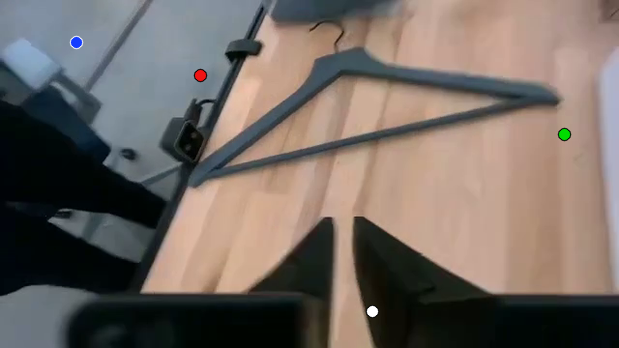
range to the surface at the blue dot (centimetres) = 223.9
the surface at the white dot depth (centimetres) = 8.2
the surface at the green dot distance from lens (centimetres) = 34.0
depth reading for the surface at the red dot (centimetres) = 181.3
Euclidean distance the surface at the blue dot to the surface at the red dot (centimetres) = 119.7
